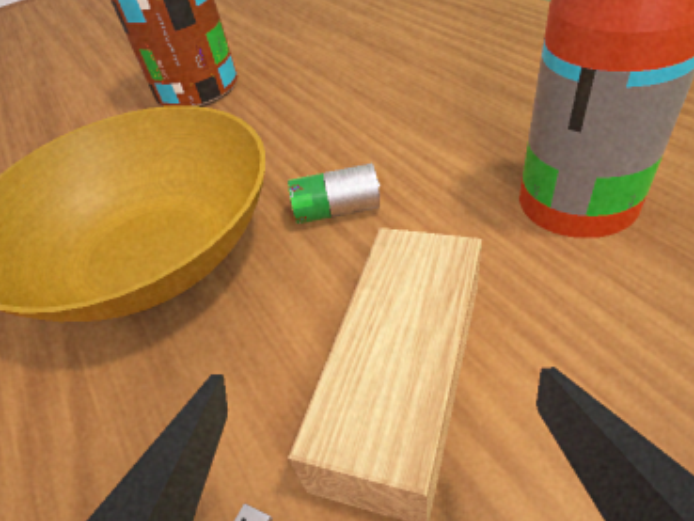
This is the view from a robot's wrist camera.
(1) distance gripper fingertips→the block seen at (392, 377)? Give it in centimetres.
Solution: 4.8
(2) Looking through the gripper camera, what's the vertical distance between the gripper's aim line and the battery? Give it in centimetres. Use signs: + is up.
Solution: 2.9
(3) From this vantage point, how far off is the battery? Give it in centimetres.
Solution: 28.0
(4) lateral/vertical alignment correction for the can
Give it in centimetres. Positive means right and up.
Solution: (-13.4, 13.7)
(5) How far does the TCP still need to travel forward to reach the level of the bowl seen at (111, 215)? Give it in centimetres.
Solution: 20.7
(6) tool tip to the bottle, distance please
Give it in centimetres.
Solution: 16.2
